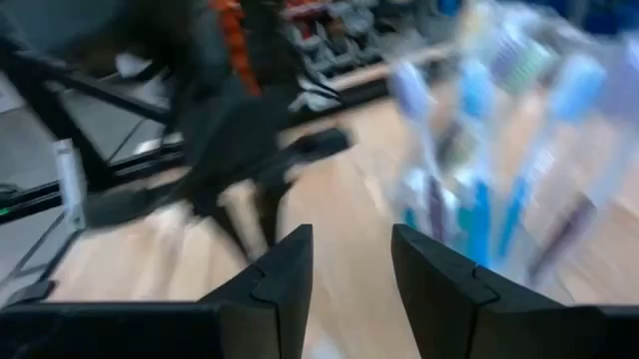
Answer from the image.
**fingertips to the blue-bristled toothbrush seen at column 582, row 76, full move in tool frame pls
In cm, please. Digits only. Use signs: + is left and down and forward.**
[-11.6, -4.9, +6.7]

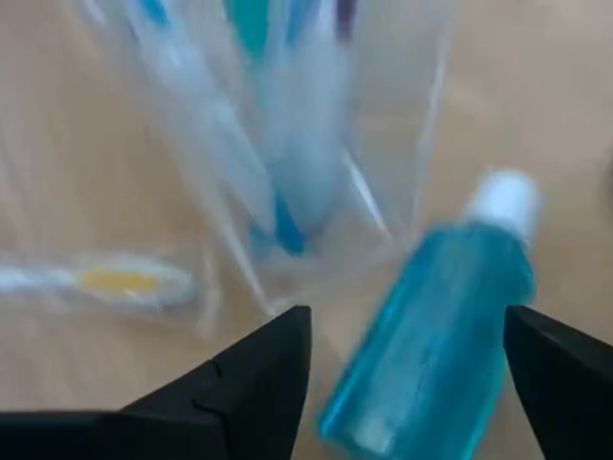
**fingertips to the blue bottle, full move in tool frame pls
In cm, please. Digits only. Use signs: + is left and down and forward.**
[-0.3, +1.5, -0.9]

